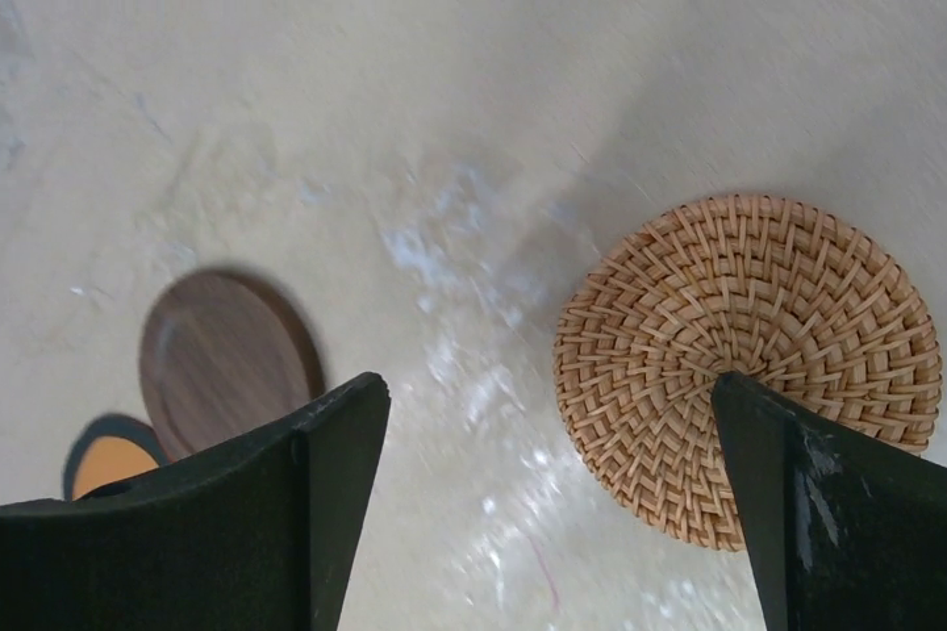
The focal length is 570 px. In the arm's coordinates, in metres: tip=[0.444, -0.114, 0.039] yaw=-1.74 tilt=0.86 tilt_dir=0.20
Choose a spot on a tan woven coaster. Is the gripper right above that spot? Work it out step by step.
Tan woven coaster: pixel (749, 288)
Where the gripper would land: (574, 371)
Error right in the image ~ 0.048 m
Error up in the image ~ 0.024 m
Image right, in the arm's axes = (cos(yaw), sin(yaw)) = (cos(-1.74), sin(-1.74)) = (-0.168, -0.986)
Image up, in the arm's axes = (-sin(yaw), cos(yaw)) = (0.986, -0.168)
Move = error right * image right + error up * image up = 0.048 * (-0.168, -0.986) + 0.024 * (0.986, -0.168) = (0.016, -0.051) m
Target = tip + move = (0.444, -0.114) + (0.016, -0.051) = (0.460, -0.165) m
Length of the move = sqrt(0.016**2 + (-0.051)**2) = 0.053 m
Lined up (within 0.02 m)? 0.053 >= 0.02, so no
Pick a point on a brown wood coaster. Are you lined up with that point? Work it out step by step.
Brown wood coaster: pixel (230, 367)
Where the gripper would land: (574, 371)
Error right in the image ~ -0.137 m
Error up in the image ~ -0.008 m
Image right, in the arm's axes = (cos(yaw), sin(yaw)) = (cos(-1.74), sin(-1.74)) = (-0.168, -0.986)
Image up, in the arm's axes = (-sin(yaw), cos(yaw)) = (0.986, -0.168)
Move = error right * image right + error up * image up = -0.137 * (-0.168, -0.986) + (-0.008) * (0.986, -0.168) = (0.015, 0.136) m
Target = tip + move = (0.444, -0.114) + (0.015, 0.136) = (0.459, 0.022) m
Length of the move = sqrt(0.015**2 + 0.136**2) = 0.137 m
Lined up (within 0.02 m)? 0.137 >= 0.02, so no
